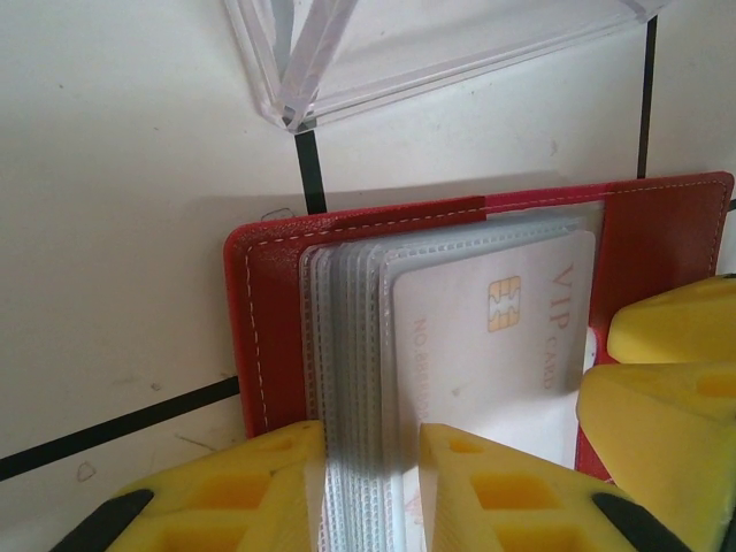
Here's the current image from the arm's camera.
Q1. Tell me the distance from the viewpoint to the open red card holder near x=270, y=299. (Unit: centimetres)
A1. 8.2 centimetres from the camera.

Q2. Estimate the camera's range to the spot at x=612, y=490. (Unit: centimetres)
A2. I'd say 6.4 centimetres.

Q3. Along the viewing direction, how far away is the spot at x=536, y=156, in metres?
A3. Roughly 0.111 metres from the viewpoint.

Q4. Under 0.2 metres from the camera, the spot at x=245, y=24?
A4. Yes.

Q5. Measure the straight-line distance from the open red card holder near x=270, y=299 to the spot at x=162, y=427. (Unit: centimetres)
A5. That's roughly 3.2 centimetres.

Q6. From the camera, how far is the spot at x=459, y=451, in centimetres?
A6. The depth is 7.8 centimetres.

